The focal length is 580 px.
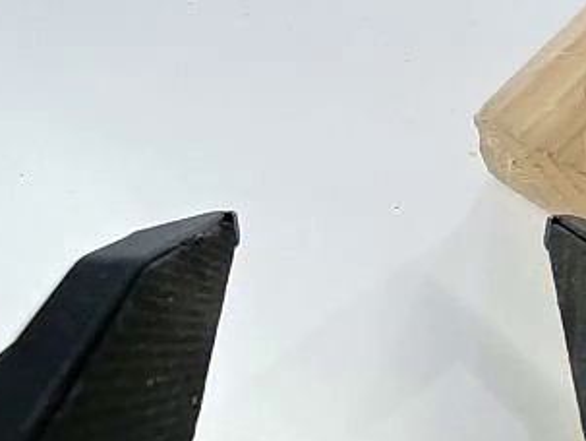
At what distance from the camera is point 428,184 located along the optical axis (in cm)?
14.1

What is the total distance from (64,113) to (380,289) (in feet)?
0.540

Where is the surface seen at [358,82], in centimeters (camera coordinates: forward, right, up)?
(17.8, 2.0, 4.3)

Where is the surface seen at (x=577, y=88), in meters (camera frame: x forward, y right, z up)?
(0.126, 0.066, 0.031)

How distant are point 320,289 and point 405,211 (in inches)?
1.10

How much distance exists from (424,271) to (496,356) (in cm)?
2.6

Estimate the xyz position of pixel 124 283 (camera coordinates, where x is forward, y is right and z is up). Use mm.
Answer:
(71, -18, -7)

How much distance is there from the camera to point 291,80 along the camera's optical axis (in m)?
0.195

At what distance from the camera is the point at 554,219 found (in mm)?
97

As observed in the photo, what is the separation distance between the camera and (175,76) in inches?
8.97

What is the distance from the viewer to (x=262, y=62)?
0.683 feet

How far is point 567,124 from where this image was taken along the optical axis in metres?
0.122

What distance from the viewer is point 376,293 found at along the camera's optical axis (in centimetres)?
13.6

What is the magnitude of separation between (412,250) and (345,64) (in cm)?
7.7

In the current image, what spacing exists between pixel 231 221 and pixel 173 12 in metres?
0.182

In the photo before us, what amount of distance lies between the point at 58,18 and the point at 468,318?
25.5cm

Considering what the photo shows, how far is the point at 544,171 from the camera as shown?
123mm

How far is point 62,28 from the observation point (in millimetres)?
289
